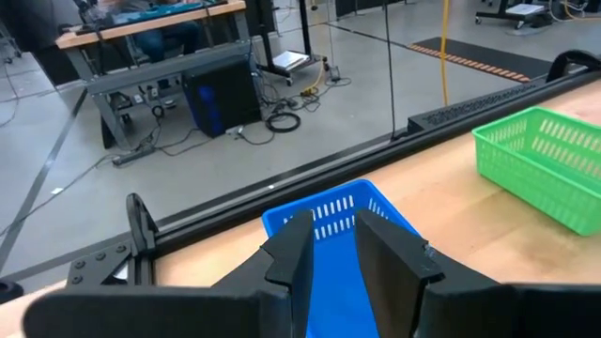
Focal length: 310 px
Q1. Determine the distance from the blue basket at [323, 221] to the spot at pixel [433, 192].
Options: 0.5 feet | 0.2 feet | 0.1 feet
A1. 0.5 feet

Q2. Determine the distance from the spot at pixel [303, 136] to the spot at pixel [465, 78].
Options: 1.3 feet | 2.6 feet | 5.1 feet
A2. 5.1 feet

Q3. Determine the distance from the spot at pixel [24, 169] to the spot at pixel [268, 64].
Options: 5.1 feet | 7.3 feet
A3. 7.3 feet

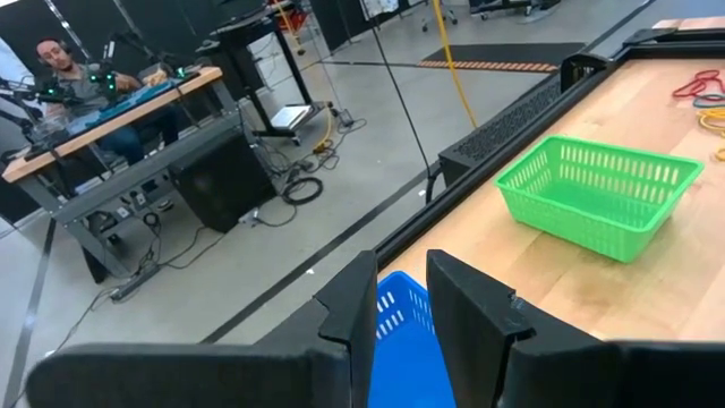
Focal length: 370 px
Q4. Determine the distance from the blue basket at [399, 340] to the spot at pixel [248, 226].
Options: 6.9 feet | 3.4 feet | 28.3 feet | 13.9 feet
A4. 6.9 feet

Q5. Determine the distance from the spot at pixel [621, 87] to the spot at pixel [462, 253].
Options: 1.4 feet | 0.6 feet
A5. 1.4 feet

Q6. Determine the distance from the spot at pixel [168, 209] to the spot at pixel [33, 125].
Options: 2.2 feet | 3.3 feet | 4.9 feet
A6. 3.3 feet

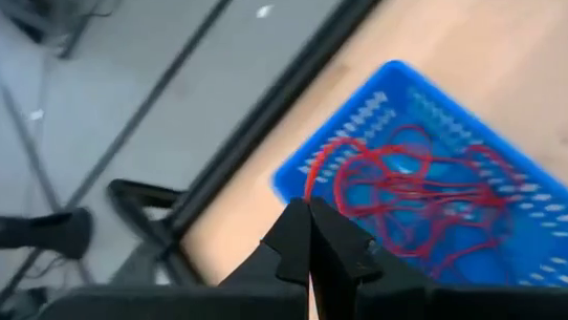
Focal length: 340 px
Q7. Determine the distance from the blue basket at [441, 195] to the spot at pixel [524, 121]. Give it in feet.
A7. 0.2 feet

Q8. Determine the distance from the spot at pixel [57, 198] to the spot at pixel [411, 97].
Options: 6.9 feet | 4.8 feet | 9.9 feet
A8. 6.9 feet

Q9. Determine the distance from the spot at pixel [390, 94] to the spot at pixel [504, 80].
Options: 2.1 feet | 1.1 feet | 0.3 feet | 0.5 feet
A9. 0.3 feet

